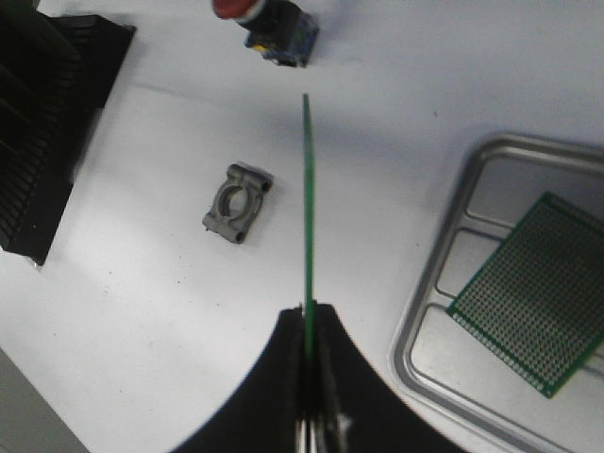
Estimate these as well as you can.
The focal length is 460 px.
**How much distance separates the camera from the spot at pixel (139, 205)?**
0.421 m.

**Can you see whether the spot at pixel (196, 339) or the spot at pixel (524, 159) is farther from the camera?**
The spot at pixel (196, 339).

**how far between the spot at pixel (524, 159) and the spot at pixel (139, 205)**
0.317 m.

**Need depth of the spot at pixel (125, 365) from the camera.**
0.385 m.

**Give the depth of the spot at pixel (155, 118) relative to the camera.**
0.436 m.

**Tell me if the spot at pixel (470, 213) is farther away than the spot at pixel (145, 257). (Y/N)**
N.

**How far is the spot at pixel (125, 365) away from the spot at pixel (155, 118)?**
0.220 m.

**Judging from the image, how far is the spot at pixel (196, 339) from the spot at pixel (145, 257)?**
0.096 m.

